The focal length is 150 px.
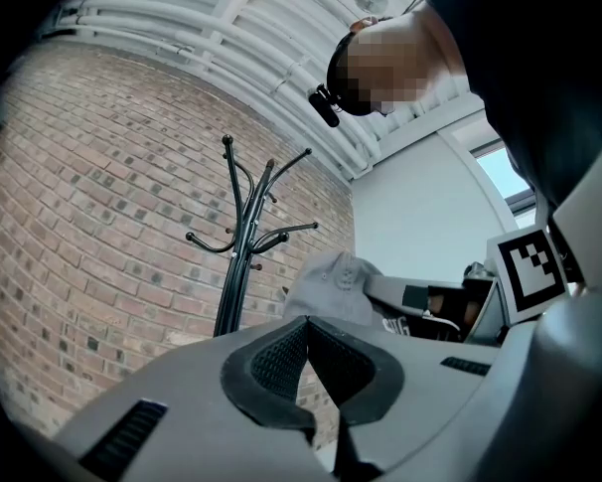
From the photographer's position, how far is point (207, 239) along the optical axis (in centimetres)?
52.4

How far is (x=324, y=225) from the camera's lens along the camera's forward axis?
1.035 meters

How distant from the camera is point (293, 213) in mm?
869

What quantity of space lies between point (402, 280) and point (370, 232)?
3.942 ft

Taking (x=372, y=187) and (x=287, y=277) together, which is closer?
(x=287, y=277)

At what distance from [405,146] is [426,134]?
0.238m

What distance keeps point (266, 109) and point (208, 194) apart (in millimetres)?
926

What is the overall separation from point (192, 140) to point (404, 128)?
1812 millimetres

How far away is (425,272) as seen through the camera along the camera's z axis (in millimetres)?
780

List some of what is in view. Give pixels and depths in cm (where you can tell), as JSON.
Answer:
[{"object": "cap", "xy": [331, 287]}, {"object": "stand", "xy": [238, 249], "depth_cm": 31.1}]

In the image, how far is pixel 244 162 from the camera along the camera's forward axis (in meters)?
0.739

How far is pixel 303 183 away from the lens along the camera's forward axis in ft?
3.361

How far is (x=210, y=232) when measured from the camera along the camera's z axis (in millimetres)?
538

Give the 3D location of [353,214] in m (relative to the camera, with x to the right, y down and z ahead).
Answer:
(0.508, -0.264, 1.405)

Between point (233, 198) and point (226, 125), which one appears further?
point (226, 125)

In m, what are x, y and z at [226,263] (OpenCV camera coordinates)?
(-0.290, 0.088, 0.551)

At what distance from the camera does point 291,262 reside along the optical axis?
0.755m
